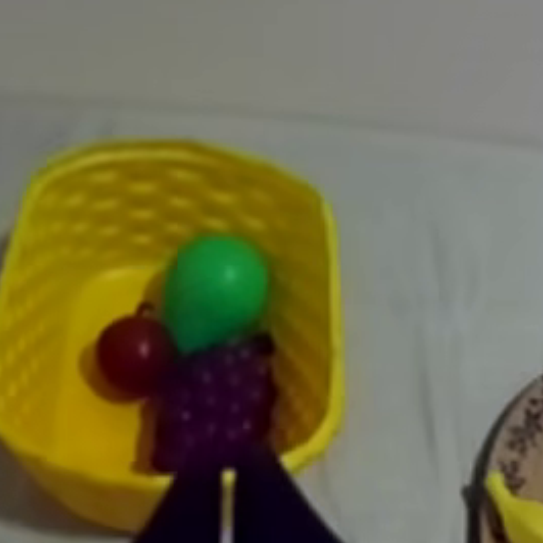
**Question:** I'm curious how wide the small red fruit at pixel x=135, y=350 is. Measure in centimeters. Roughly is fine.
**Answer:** 5

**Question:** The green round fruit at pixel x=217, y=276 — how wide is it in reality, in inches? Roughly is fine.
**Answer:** 3

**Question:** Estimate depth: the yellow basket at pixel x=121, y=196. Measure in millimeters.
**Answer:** 512

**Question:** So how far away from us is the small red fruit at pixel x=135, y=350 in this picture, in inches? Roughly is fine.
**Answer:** 19

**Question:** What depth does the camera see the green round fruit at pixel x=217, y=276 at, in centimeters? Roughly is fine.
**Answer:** 48

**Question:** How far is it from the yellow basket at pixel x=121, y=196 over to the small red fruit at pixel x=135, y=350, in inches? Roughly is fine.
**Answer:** 4

